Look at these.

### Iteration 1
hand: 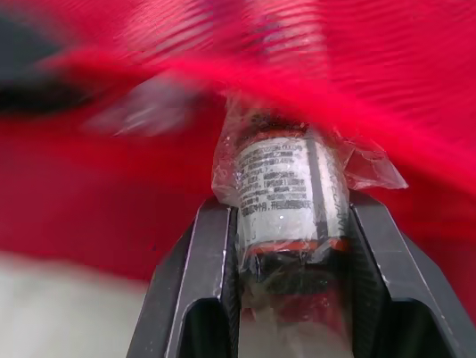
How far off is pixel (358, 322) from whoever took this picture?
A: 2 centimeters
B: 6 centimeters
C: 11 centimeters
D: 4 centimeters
B: 6 centimeters

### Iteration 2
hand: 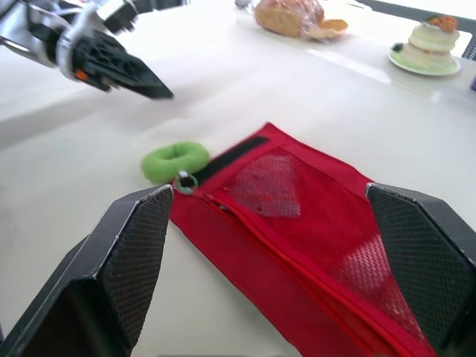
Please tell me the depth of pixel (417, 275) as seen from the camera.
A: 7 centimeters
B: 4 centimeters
A: 7 centimeters
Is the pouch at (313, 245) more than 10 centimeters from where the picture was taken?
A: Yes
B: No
A: Yes
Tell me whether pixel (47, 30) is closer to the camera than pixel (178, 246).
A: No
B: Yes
A: No

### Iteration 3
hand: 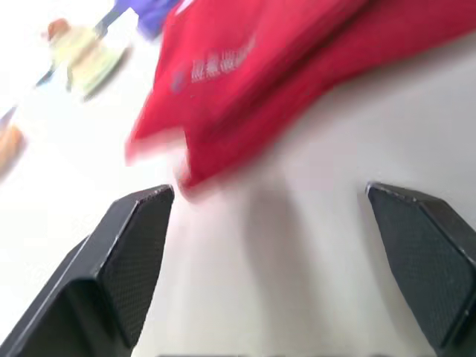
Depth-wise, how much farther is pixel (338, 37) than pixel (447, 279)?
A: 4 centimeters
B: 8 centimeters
A: 4 centimeters
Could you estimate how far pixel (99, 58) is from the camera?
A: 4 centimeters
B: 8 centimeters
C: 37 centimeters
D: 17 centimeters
C: 37 centimeters
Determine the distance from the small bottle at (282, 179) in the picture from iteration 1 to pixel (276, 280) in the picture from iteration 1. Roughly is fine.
2 centimeters
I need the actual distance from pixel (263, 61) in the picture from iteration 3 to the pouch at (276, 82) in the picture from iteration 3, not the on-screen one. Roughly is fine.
1 centimeter
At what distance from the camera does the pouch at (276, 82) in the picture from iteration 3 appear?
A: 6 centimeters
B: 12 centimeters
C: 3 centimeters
B: 12 centimeters
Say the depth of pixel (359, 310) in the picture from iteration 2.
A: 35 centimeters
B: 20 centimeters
B: 20 centimeters
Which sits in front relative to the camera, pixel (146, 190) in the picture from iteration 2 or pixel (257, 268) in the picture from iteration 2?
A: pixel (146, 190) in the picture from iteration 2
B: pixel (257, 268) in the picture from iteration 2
A: pixel (146, 190) in the picture from iteration 2
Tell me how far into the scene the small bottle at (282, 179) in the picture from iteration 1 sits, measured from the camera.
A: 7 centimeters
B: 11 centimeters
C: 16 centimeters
A: 7 centimeters
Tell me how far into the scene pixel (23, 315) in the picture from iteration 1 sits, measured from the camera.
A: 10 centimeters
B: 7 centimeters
A: 10 centimeters
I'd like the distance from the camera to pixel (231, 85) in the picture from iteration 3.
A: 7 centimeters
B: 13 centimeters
B: 13 centimeters
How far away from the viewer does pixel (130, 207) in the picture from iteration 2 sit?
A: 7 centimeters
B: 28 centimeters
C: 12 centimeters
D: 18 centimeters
A: 7 centimeters
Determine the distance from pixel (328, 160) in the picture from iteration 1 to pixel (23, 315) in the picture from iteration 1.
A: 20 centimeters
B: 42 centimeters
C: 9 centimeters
C: 9 centimeters
